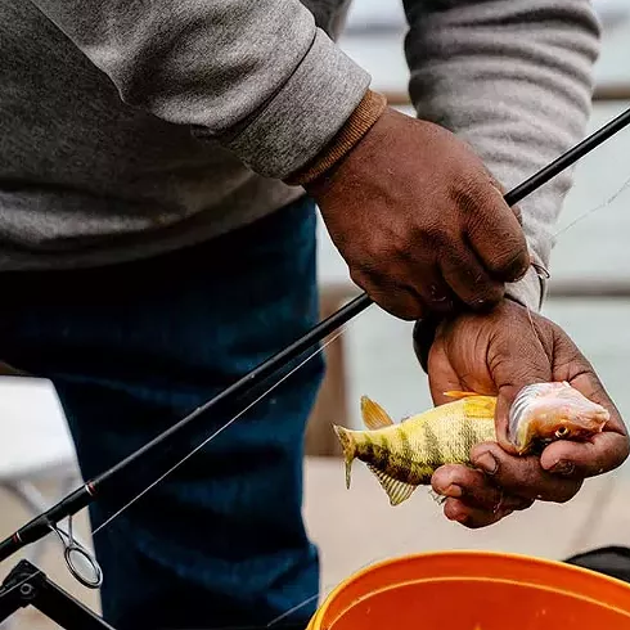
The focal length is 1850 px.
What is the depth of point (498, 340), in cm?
116.6
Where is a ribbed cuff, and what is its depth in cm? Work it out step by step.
Position in the image: (304, 112)
Edge pixels: (253, 170), (349, 58)
Size in pixels = √((349 - 253)² + (170 - 58)²) = 148 px
Real size ≈ 8.8 cm
Distance from the camera = focal length × real size / size in pixels = 1850 × 8.8 / 148 = 110.0 cm
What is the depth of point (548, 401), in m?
1.065
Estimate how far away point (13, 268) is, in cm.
137.9
